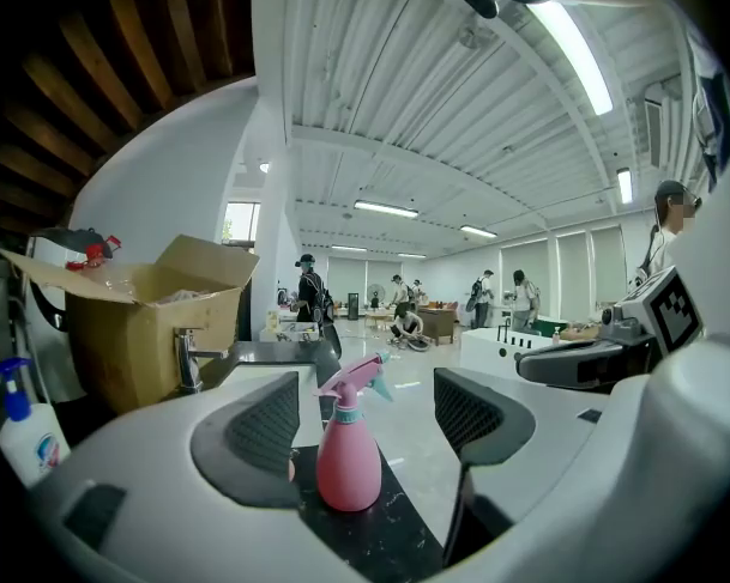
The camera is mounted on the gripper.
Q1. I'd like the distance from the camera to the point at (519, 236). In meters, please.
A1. 3.558 m

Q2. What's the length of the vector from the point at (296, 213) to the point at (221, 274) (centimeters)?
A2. 297.4 cm

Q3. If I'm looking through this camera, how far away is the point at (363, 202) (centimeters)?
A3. 258.8 cm

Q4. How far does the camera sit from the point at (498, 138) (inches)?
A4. 52.5 in

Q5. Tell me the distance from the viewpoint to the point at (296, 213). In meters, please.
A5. 3.265 m

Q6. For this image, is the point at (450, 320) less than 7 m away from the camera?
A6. yes

